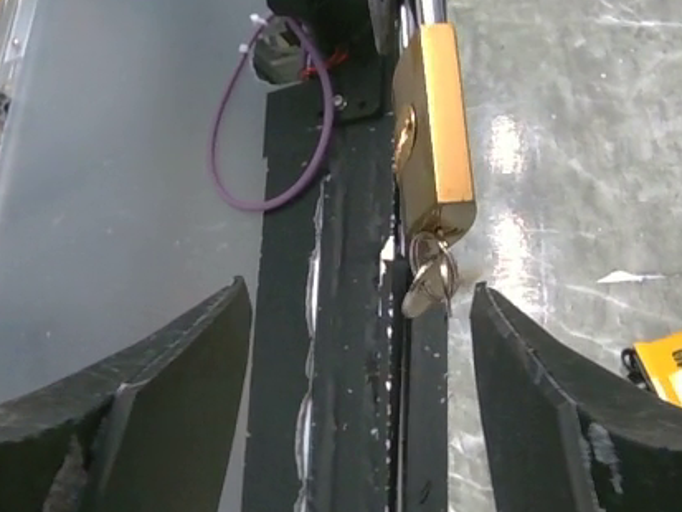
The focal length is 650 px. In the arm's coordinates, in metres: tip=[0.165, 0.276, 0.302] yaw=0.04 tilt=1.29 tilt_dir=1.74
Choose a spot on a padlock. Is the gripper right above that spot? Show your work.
Padlock: pixel (435, 134)
Spot straight below the gripper: (572, 418)
Offset right in the image ≈ 0.022 m (measured in the arm's xy plane; from this camera angle, the point appears left of the landing spot)
Offset up in the image ≈ 0.036 m
Image right, in the arm's axes = (cos(yaw), sin(yaw)) = (cos(0.04), sin(0.04)) = (0.999, 0.040)
Image up, in the arm's axes = (-sin(yaw), cos(yaw)) = (-0.040, 0.999)
Move = offset right * image right + offset up * image up = 0.022 * (0.999, 0.040) + 0.036 * (-0.040, 0.999) = (0.021, 0.037) m
Goal = tip + move = (0.165, 0.276) + (0.021, 0.037) = (0.186, 0.313) m
Length of the move = sqrt(0.021^2 + 0.037^2) = 0.043 m
Lined up (within 0.02 m)? 0.043 >= 0.02, so no
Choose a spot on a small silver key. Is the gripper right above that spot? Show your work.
Small silver key: pixel (426, 278)
Spot straight below the gripper: (572, 418)
Offset right in the image ≈ 0.011 m (measured in the arm's xy plane; from this camera angle, the point appears left of the landing spot)
Offset up in the image ≈ 0.010 m
Image right, in the arm's axes = (cos(yaw), sin(yaw)) = (cos(0.04), sin(0.04)) = (0.999, 0.040)
Image up, in the arm's axes = (-sin(yaw), cos(yaw)) = (-0.040, 0.999)
Move = offset right * image right + offset up * image up = 0.011 * (0.999, 0.040) + 0.010 * (-0.040, 0.999) = (0.011, 0.010) m
Goal = tip + move = (0.165, 0.276) + (0.011, 0.010) = (0.176, 0.286) m
Length of the move = sqrt(0.011^2 + 0.010^2) = 0.015 m
Lined up (within 0.02 m)? 0.015 < 0.02, so yes
